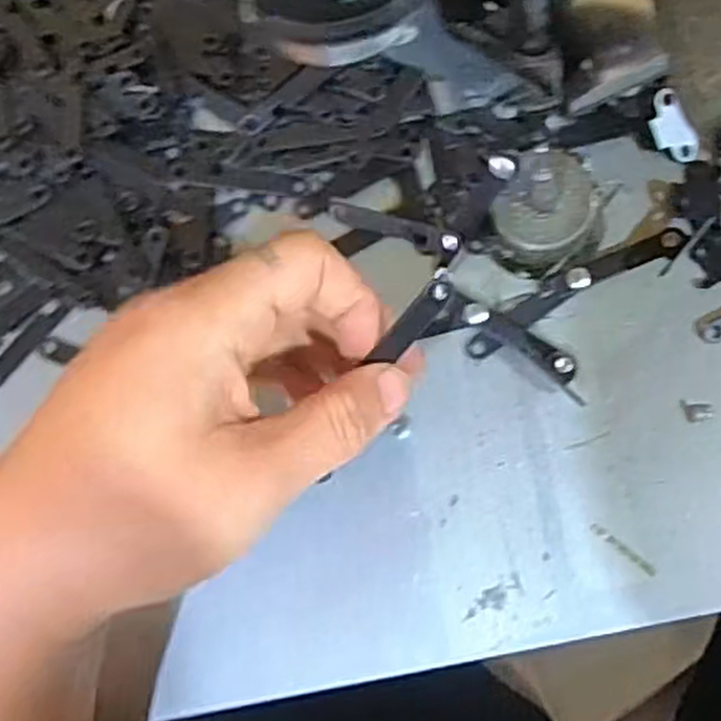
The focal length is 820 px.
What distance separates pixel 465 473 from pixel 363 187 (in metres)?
0.115

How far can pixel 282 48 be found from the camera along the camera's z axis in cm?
32.1

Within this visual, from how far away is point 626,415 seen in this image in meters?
0.286

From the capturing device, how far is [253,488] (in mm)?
220

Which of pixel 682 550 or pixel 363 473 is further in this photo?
pixel 363 473

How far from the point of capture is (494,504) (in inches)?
11.55

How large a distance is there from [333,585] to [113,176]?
0.174 meters

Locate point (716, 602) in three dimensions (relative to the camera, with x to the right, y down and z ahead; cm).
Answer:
(12.3, 8.3, 27.1)

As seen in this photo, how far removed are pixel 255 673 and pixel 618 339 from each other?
0.559ft

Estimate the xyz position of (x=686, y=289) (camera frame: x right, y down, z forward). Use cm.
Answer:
(12.1, -2.6, 28.5)

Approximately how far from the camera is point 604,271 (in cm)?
29.0

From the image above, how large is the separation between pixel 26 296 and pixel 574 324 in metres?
0.207

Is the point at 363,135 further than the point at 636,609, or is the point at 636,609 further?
the point at 363,135

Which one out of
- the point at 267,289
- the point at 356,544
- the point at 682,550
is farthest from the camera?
the point at 356,544

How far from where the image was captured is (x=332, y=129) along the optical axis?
0.320m

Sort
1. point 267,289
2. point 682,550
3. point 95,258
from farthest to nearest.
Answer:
point 95,258 > point 682,550 > point 267,289

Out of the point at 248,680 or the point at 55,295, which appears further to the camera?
the point at 55,295

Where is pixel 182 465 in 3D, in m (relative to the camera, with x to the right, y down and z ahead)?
(-0.039, 0.024, 0.212)

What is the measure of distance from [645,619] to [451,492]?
0.261 ft

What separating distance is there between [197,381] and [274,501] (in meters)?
0.036

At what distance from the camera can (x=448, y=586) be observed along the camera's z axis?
29.3 cm

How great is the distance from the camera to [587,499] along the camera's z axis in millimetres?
285

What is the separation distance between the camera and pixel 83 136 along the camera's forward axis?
1.110 ft
